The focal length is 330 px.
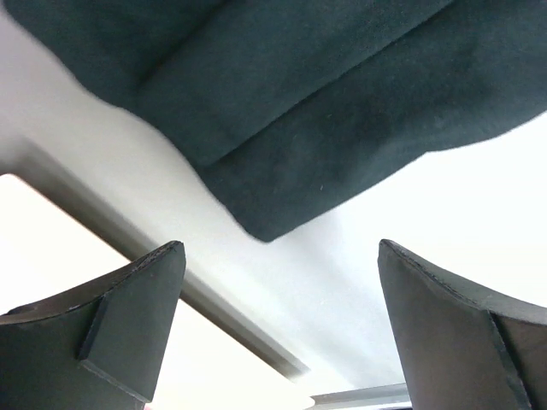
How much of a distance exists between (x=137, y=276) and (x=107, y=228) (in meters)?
0.166

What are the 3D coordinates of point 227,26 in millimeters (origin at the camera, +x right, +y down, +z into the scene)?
(-21, -74, 136)

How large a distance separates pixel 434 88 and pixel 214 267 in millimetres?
189

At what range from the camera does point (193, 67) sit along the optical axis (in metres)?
0.146

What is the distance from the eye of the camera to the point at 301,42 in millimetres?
134

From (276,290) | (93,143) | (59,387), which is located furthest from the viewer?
(276,290)

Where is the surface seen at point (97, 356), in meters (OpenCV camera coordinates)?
(-0.044, 0.037, 0.080)

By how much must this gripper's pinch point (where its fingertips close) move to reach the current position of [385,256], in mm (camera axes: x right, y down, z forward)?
(44, 2, -11)

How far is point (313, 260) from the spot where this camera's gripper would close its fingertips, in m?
0.085

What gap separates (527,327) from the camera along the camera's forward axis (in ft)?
0.190

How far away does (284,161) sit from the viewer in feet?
0.553

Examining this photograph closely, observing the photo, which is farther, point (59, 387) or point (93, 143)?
point (93, 143)

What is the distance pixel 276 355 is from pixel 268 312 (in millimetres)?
73

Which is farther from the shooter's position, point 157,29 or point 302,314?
point 302,314

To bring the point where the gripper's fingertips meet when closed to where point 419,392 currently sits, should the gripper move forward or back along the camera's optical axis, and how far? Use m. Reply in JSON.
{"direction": "back", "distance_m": 0.045}

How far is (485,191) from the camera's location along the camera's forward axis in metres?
0.174

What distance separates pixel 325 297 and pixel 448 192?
0.396 feet

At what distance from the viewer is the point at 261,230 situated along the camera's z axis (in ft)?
0.639

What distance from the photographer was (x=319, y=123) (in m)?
0.154

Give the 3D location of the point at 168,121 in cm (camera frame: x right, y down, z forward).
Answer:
(-5.2, -4.0, 16.0)

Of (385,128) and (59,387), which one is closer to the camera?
(59,387)

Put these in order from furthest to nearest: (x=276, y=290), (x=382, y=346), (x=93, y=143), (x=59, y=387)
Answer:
(x=382, y=346) → (x=276, y=290) → (x=93, y=143) → (x=59, y=387)

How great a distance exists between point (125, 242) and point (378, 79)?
20.9 cm

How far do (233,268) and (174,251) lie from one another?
0.117 metres

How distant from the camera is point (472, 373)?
75mm

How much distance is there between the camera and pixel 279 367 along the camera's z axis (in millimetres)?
338

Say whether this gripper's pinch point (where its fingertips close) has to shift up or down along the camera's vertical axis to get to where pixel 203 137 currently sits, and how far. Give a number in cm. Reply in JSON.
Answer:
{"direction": "up", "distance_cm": 5.2}
